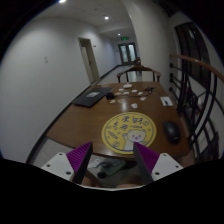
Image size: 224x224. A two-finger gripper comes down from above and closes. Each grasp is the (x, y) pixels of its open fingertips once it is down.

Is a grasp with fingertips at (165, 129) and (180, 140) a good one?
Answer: No

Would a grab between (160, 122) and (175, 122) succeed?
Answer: No

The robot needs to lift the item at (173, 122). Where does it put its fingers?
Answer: [[164, 136], [181, 133]]

